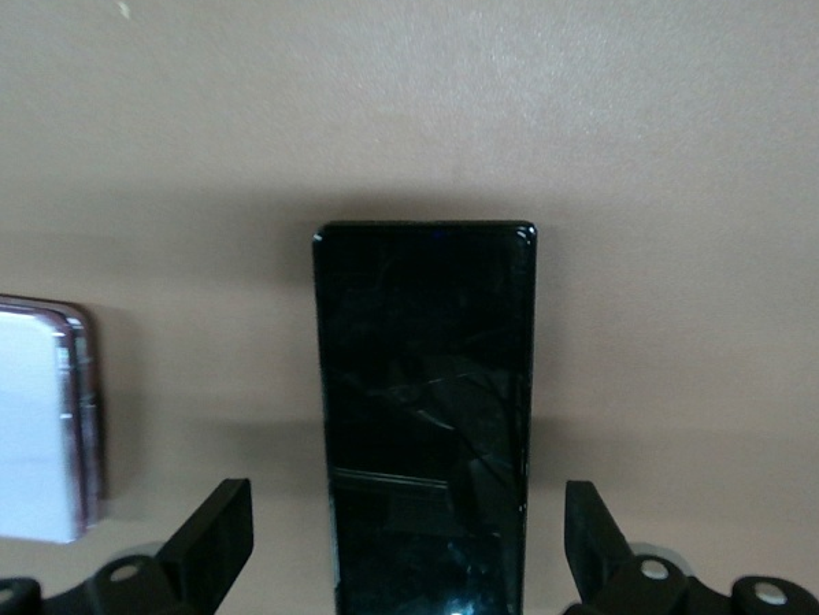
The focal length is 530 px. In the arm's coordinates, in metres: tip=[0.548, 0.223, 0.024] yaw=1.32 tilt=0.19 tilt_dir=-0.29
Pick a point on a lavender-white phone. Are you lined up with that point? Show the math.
Lavender-white phone: at (43, 417)
Going straight down, the gripper lands at: (411, 469)
Error right in the image ≈ -0.122 m
Error up in the image ≈ 0.020 m
Image right, in the arm's axes = (cos(yaw), sin(yaw)) = (cos(1.32), sin(1.32)) = (0.248, 0.969)
Image up, in the arm's axes = (-sin(yaw), cos(yaw)) = (-0.969, 0.248)
Move = error right × image right + error up × image up = -0.122 × (0.248, 0.969) + 0.020 × (-0.969, 0.248) = (-0.050, -0.113) m
New position = tip + move = (0.548, 0.223) + (-0.050, -0.113) = (0.498, 0.110) m
Distance to move = √((-0.050)² + (-0.113)²) = 0.124 m
Lined up (within 0.02 m)? 0.124 ≥ 0.02, so no
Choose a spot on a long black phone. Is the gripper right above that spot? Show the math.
Long black phone: at (425, 411)
Going straight down, the gripper lands at: (411, 469)
Error right in the image ≈ 0.005 m
Error up in the image ≈ 0.021 m
Image right, in the arm's axes = (cos(yaw), sin(yaw)) = (cos(1.32), sin(1.32)) = (0.248, 0.969)
Image up, in the arm's axes = (-sin(yaw), cos(yaw)) = (-0.969, 0.248)
Move = error right × image right + error up × image up = 0.005 × (0.248, 0.969) + 0.021 × (-0.969, 0.248) = (-0.019, 0.010) m
New position = tip + move = (0.548, 0.223) + (-0.019, 0.010) = (0.529, 0.233) m
Distance to move = √((-0.019)² + 0.010²) = 0.021 m
Lined up (within 0.02 m)? 0.021 ≥ 0.02, so no
